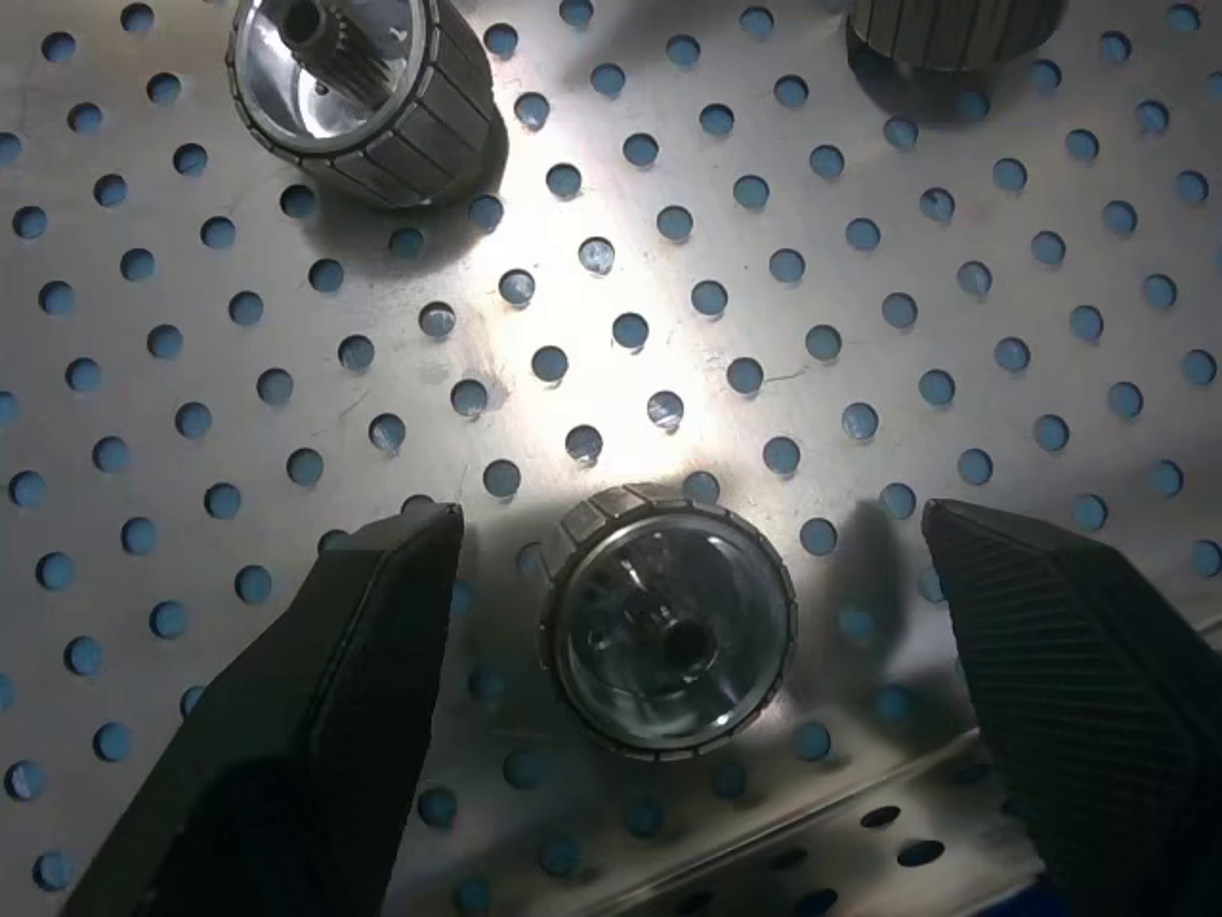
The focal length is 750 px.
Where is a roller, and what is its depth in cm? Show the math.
Location: (669, 621)
Edges: (627, 749), (710, 507)
Apparent span = sqrt((710 - 627)^2 + (749 - 507)^2) = 256 px
Real span ≈ 3.2 cm
Depth = focal length * real span / apparent span = 750 * 3.2 / 256 = 9.4 cm
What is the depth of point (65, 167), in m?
0.125
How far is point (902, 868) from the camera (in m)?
0.113
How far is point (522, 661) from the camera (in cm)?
11.6
